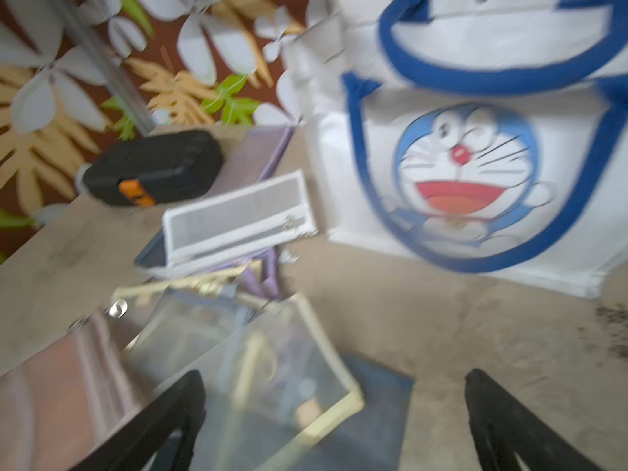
Wrist image vertical direction from the gripper axis for the white blue-handled canvas bag seen at (506, 182): up
range to the blue handle seen at (555, 75) from gripper tips: 195 millimetres
the white blue-handled canvas bag seen at (506, 182) horizontal side vs hand: right
forward fingertip travel left to the white blue-handled canvas bag seen at (506, 182): 151 millimetres
